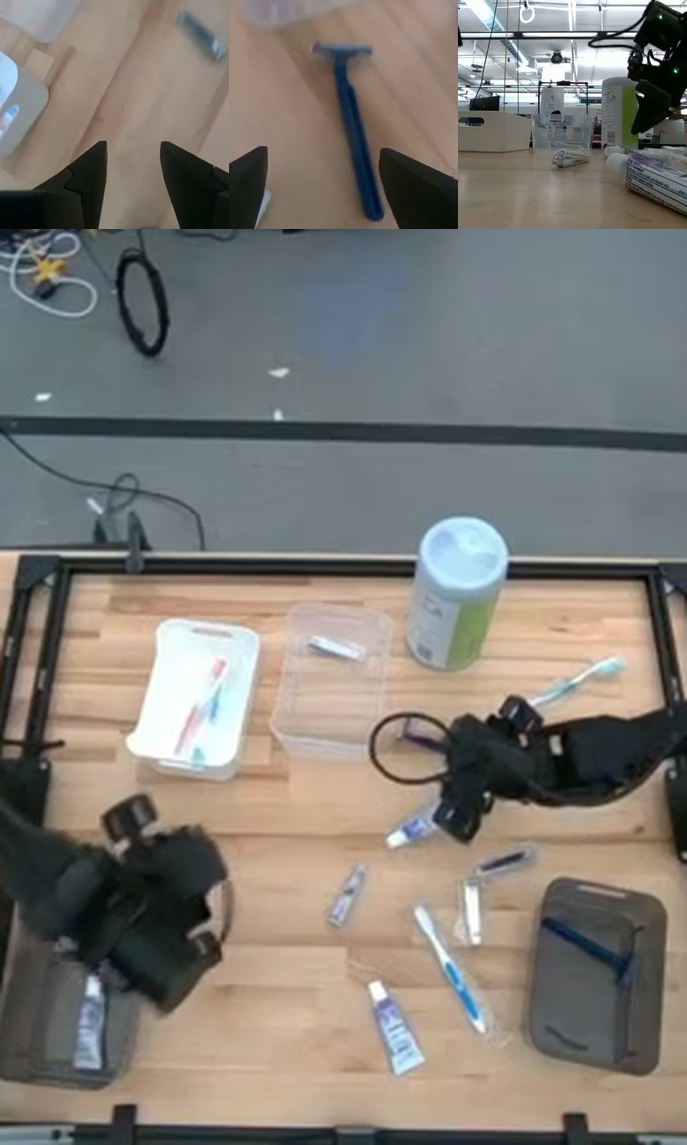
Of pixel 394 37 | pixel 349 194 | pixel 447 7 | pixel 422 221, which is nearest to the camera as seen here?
pixel 422 221

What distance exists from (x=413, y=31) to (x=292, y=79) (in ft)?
0.34

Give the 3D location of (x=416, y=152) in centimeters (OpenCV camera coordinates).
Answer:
(4.7, 2.5, 17.2)

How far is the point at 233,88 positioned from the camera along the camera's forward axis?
153mm

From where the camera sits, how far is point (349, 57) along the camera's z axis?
0.575 feet

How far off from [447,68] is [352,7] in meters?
0.09

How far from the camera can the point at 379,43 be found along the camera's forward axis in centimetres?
19.0

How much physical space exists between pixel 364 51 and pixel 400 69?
0.102 feet

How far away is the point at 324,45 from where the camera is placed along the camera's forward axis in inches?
6.80

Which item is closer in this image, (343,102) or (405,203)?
(405,203)

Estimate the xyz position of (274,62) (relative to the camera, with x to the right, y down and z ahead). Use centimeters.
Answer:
(-4.8, -3.6, 16.6)

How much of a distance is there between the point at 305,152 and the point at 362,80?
66 mm

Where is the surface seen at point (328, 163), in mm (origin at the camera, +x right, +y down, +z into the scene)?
(-10, 31, 155)

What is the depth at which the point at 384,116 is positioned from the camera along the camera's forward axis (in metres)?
0.17

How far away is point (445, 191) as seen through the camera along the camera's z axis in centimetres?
7.1

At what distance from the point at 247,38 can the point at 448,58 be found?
0.15m

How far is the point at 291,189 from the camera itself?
14.5 cm

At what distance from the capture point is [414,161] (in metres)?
0.09

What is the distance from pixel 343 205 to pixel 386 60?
10.6cm

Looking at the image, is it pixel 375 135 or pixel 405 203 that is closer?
pixel 405 203

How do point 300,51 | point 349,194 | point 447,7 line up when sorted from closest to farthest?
point 349,194 → point 300,51 → point 447,7

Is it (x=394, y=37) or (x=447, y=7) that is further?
(x=447, y=7)

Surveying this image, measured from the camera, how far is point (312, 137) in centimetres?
15.7
